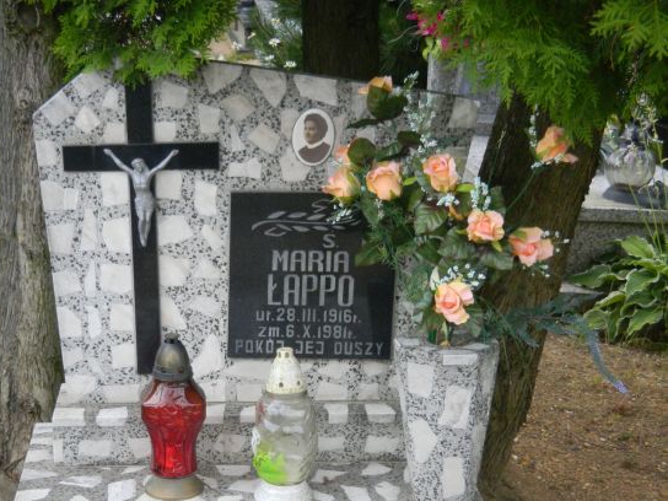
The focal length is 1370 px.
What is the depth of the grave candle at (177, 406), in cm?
243.0
